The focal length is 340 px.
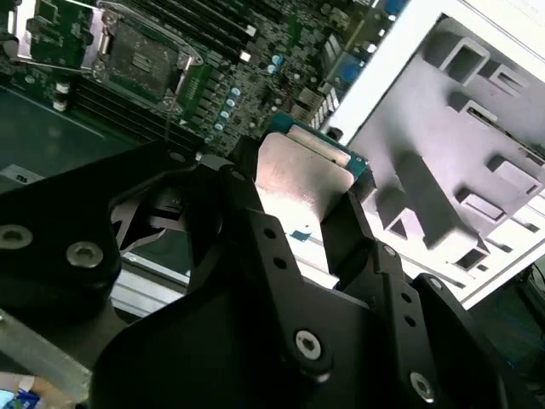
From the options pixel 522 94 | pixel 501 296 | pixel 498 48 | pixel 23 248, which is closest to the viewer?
pixel 23 248

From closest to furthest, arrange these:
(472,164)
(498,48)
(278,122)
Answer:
(278,122), (498,48), (472,164)

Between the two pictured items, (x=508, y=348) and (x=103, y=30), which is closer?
(x=103, y=30)

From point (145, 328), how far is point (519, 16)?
1.235 feet

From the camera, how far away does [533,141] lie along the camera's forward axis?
0.349 meters

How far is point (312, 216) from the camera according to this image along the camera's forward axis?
159mm

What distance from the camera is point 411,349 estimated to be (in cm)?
7.6

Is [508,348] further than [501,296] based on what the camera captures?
Yes

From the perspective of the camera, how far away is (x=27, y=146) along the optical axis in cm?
29.8

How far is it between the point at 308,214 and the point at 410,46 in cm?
9.7

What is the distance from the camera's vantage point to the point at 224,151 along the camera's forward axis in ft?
1.207

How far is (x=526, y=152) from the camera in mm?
356

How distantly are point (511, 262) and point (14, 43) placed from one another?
2.050 feet

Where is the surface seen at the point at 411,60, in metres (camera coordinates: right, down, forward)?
(0.133, -0.134, 0.317)

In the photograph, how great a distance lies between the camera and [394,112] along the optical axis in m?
0.345

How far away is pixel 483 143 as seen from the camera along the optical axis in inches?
13.96

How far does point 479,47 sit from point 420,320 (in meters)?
0.279

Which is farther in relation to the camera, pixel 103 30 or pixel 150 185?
pixel 103 30

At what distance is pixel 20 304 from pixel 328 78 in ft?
0.657

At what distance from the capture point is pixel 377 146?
36.6 cm

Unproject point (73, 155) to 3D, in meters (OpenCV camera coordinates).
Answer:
(-0.188, -0.044, 0.318)

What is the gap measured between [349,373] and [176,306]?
0.038 m

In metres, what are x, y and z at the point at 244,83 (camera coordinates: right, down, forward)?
(-0.026, -0.115, 0.327)
